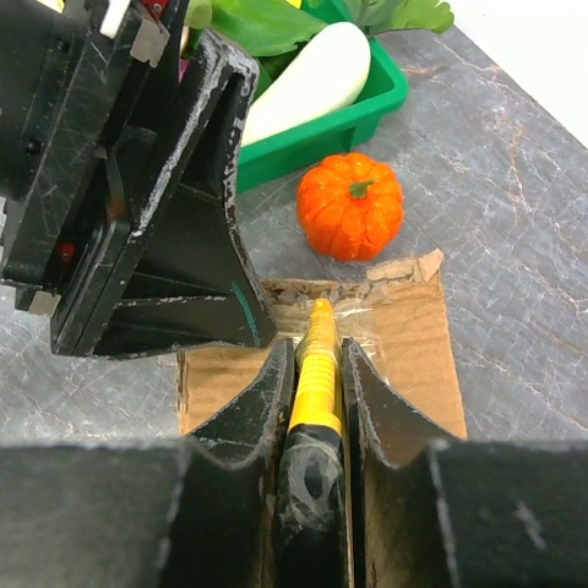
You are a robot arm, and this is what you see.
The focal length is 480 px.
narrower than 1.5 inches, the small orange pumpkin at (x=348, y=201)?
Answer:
No.
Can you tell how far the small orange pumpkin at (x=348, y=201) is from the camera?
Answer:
13.0 inches.
